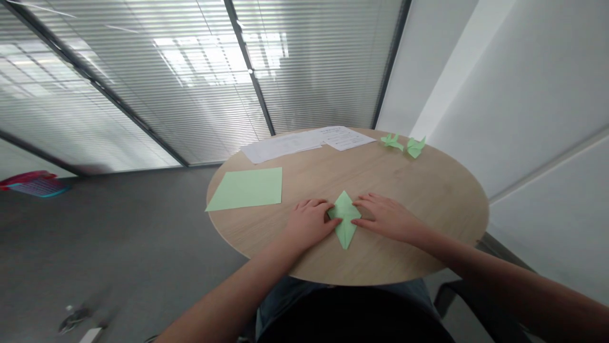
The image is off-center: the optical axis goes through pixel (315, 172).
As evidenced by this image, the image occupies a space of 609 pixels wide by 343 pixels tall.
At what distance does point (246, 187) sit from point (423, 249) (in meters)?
0.458

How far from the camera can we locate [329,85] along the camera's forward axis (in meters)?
1.436

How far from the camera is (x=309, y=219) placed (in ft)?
0.992

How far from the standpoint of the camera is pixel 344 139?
714 mm

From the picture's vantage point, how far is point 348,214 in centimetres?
36.8

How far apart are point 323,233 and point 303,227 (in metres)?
0.046

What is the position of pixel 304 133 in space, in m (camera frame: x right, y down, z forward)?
(-0.056, -0.268, 0.794)

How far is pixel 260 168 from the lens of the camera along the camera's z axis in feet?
1.802

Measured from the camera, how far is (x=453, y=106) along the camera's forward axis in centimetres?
94.7

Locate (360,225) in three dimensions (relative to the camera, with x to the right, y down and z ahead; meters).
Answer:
(0.098, 0.153, 0.326)

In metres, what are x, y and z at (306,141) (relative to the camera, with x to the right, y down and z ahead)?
(-0.041, -0.191, 0.714)

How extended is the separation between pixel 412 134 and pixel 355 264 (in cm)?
122.8

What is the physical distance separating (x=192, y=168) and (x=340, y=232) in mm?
2380

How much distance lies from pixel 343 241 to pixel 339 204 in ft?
0.365

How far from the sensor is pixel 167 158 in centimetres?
169.8

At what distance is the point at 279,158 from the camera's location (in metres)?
0.606

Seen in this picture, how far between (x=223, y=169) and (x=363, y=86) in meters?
1.527

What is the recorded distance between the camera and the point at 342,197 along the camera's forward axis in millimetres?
413
